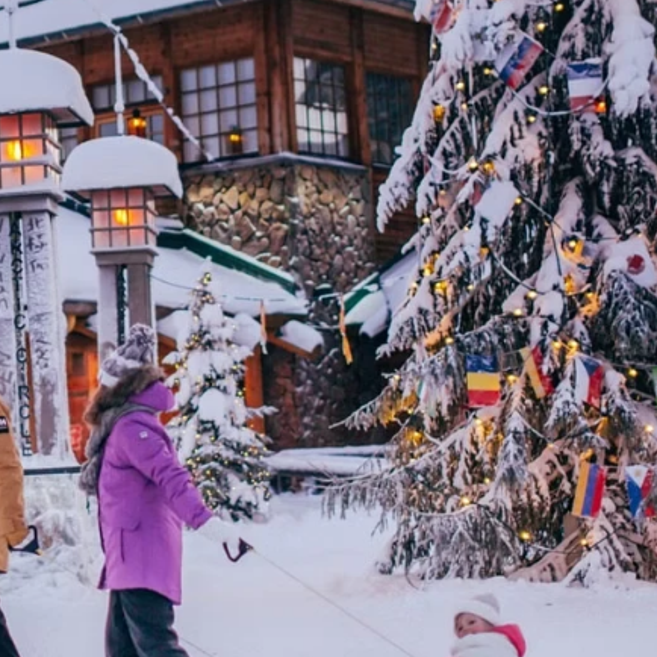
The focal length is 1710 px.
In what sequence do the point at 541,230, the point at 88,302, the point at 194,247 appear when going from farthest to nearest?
1. the point at 194,247
2. the point at 88,302
3. the point at 541,230

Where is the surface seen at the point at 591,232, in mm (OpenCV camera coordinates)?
(1820, -667, 11852)

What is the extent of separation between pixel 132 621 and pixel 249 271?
17.9 meters

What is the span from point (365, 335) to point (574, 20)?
12975 mm

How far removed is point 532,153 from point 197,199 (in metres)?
13.5

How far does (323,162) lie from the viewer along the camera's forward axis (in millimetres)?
24432

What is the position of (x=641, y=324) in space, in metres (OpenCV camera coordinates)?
(2.06, -0.03, 11.32)

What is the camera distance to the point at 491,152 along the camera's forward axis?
11.9 m

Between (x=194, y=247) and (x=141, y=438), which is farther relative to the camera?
(x=194, y=247)

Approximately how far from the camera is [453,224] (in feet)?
40.3

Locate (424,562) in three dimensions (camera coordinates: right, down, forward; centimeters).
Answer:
(67, 164, 1204)

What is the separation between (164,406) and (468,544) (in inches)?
206

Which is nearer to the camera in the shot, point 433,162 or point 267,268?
point 433,162

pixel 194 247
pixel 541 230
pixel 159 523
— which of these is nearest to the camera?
pixel 159 523

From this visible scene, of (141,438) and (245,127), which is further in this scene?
(245,127)

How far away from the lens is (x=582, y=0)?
11894 millimetres

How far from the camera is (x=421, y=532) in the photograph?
11.9 m

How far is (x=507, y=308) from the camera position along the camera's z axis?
38.7 ft

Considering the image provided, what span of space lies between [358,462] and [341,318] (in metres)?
2.36

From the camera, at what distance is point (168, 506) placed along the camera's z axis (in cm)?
630

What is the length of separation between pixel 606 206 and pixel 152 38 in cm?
1449

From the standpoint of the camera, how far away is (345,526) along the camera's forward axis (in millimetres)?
19334

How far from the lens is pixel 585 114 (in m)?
11.7
